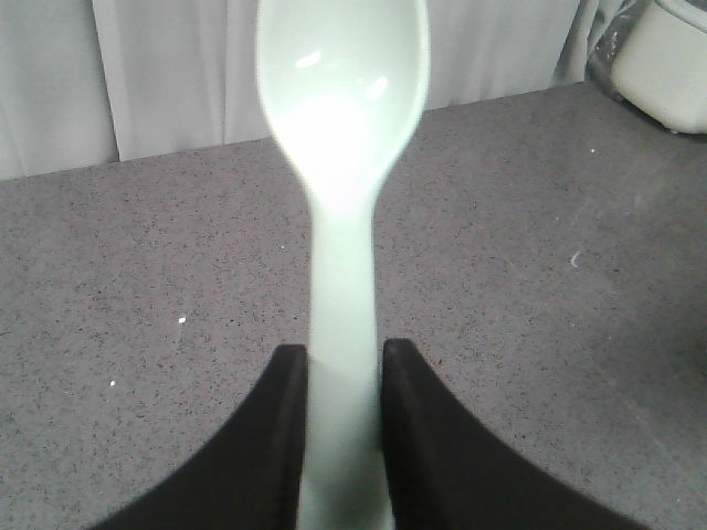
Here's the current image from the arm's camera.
Can you measure the surface at <48, 496> to the surface at <217, 378>?
Approximately 15.7 centimetres
Depth of the surface at <48, 496> from the viewer?
Approximately 42.8 centimetres
How far apart are the surface at <528, 149> and the surface at <642, 459> in real space, point to point?
Approximately 46.3 centimetres
How far away from the viewer does the surface at <528, 149> sit?
Approximately 82.4 centimetres
